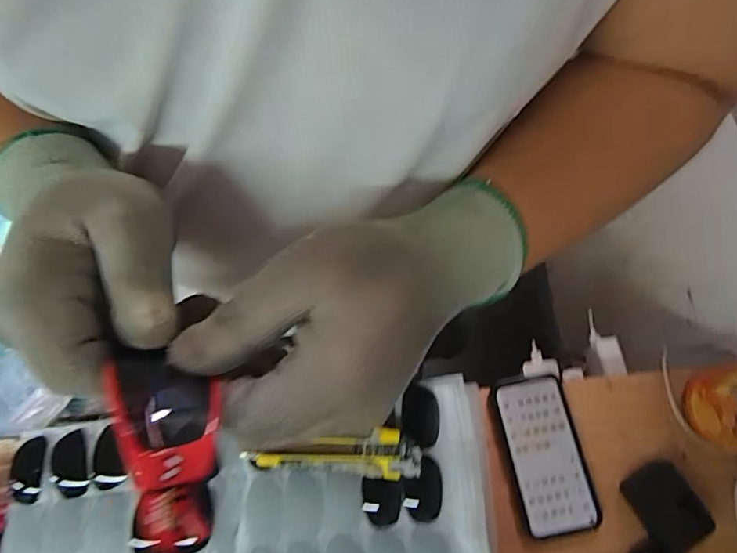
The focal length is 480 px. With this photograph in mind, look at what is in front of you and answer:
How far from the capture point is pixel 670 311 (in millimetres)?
731

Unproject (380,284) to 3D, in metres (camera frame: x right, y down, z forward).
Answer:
(0.005, 0.003, 0.188)

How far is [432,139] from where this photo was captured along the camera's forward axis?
228 mm

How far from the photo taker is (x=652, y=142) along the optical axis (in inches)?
9.63

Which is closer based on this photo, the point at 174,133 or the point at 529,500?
the point at 174,133

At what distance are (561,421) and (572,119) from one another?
0.374 meters

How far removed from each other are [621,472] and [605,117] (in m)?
0.424

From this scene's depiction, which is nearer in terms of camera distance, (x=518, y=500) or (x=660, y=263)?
(x=518, y=500)

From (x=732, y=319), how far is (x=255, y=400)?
0.663 m

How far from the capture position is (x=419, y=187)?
0.849ft

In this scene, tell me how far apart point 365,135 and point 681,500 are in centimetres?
50.5

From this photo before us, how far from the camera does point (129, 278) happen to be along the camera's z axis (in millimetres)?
192

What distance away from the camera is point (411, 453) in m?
0.395

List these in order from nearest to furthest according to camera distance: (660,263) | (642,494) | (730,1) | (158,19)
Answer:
(158,19) < (730,1) < (642,494) < (660,263)

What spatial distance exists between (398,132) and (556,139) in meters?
0.099

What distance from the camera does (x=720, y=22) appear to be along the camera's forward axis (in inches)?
8.66

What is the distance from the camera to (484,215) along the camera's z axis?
0.219 meters

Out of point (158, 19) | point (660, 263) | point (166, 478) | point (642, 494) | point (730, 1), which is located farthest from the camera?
point (660, 263)

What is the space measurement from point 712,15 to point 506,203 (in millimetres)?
128

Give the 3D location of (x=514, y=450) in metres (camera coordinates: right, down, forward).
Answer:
(0.161, 0.192, 0.516)

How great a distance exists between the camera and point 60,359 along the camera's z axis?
174 mm

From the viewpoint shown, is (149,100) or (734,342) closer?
(149,100)

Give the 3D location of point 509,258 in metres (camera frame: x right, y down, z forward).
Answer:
(0.068, -0.009, 0.225)
